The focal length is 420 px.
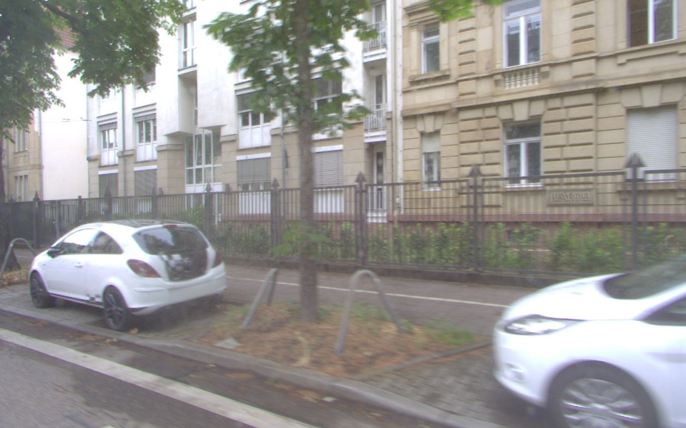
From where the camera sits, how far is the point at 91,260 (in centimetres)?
619

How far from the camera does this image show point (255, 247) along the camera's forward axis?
452 inches

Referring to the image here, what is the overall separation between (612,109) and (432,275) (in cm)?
786

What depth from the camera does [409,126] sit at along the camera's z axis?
15.0m

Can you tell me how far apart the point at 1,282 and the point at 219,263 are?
18.6ft

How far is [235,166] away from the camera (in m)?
19.7

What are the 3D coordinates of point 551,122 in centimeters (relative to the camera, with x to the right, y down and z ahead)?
(625, -264, 1240)

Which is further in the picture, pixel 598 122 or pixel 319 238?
pixel 598 122

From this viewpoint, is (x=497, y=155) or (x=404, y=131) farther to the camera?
(x=404, y=131)

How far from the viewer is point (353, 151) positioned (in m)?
16.2

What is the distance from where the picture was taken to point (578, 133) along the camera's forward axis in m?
12.0

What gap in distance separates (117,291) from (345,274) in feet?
15.4

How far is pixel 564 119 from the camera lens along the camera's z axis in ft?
40.0

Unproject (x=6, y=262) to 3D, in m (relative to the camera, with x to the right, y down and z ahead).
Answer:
(-7.22, 1.00, 9.00)

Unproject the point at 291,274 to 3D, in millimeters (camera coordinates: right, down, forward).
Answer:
(-1165, 1314, 9465)

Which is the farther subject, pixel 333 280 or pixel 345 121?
pixel 333 280

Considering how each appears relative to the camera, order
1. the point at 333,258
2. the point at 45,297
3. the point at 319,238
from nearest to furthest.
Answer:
the point at 319,238
the point at 45,297
the point at 333,258

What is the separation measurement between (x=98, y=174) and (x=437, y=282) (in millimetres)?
25135

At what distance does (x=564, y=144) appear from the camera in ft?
40.0

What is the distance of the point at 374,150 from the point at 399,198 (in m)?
2.53

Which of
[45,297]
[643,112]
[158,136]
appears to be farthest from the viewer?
[158,136]

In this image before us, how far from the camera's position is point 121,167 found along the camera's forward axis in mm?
24787

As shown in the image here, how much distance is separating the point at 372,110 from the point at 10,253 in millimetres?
8886
